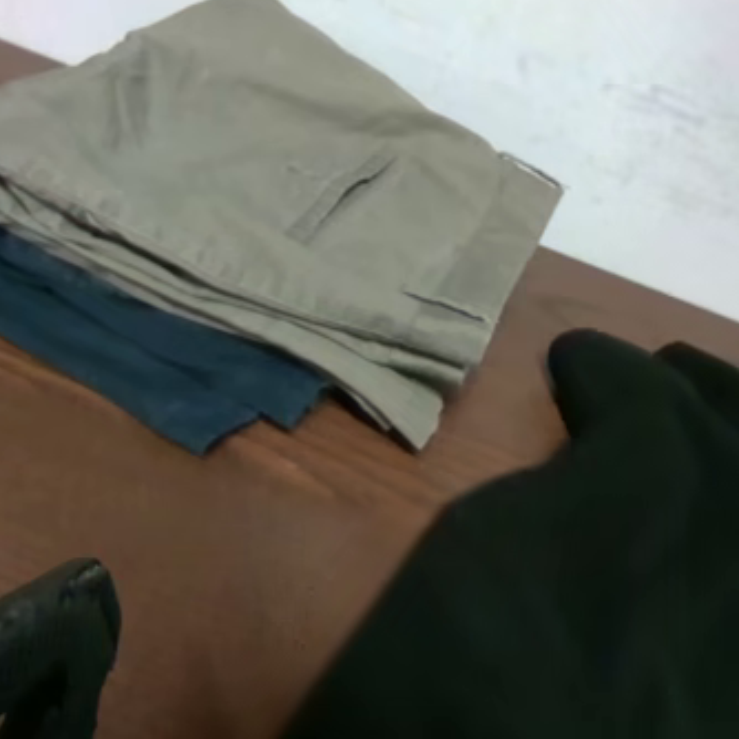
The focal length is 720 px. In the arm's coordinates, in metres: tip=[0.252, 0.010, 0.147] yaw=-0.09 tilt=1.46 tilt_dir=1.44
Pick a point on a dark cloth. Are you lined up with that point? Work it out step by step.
Dark cloth: pixel (580, 616)
Going straight down, the gripper lands: below the image
Gap right in the image ~ 0.109 m
Gap up in the image ~ 0.126 m
Image right, in the arm's axes = (cos(yaw), sin(yaw)) = (cos(-0.09), sin(-0.09)) = (0.996, -0.090)
Image up, in the arm's axes = (-sin(yaw), cos(yaw)) = (0.090, 0.996)
Move = gap right * image right + gap up * image up = 0.109 * (0.996, -0.090) + 0.126 * (0.090, 0.996) = (0.120, 0.116) m
Target = tip + move = (0.252, 0.010) + (0.120, 0.116) = (0.372, 0.126) m
Length of the move = sqrt(0.120**2 + 0.116**2) = 0.167 m
Lined up (within 0.02 m)? 0.167 >= 0.02, so no
